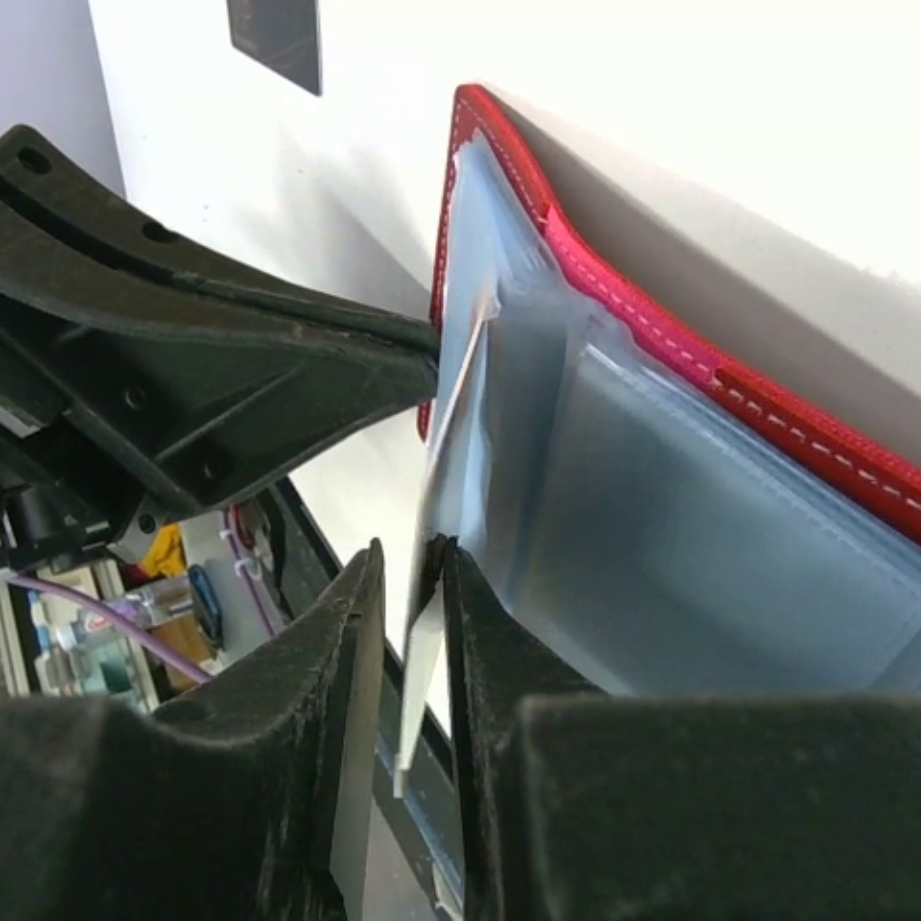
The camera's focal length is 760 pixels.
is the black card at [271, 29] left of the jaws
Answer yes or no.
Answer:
Yes
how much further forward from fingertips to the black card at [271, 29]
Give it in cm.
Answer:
18.9
